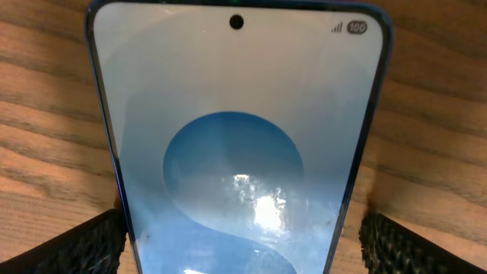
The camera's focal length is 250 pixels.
Work out where to send the fingers, relative to themselves, to reach the phone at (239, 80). (in metres)
left 0.001, up 0.056, back 0.003
